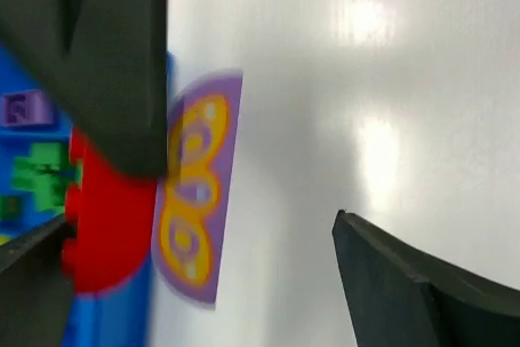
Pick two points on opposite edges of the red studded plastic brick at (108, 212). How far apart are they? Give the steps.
Actual span ≈ 2.4 cm
Edge pixels: (66, 209), (152, 216)
Span in pixels = √((152 - 66)² + (216 - 209)²) = 86 px
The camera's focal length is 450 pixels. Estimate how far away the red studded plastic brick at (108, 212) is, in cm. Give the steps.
Depth = focal length × actual span / span in pixels = 450 × 2.4 / 86 = 12.6 cm
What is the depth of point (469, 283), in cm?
8.5
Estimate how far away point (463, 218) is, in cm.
30.2
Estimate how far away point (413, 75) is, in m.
0.32
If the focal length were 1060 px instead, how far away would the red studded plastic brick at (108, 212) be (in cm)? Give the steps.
Depth = focal length × actual span / span in pixels = 1060 × 2.4 / 86 = 29.6 cm
